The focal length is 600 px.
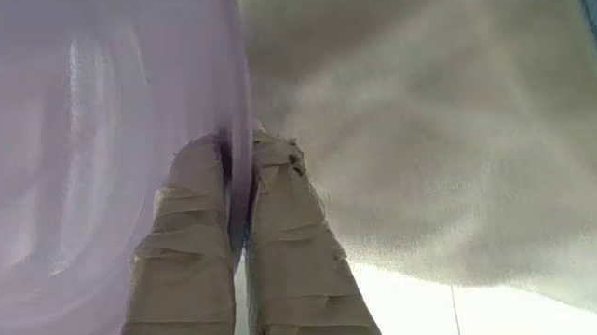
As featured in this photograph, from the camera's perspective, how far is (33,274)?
0.204m

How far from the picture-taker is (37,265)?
0.203 metres

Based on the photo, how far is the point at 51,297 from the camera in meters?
0.202

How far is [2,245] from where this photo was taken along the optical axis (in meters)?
0.203

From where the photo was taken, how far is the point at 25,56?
6.80 inches

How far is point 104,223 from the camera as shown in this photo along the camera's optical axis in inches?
7.51

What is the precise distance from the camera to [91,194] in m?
0.189

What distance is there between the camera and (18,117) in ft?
0.604

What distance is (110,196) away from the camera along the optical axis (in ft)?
0.609

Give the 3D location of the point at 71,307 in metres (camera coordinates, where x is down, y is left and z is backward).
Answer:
(0.050, 0.080, -0.200)
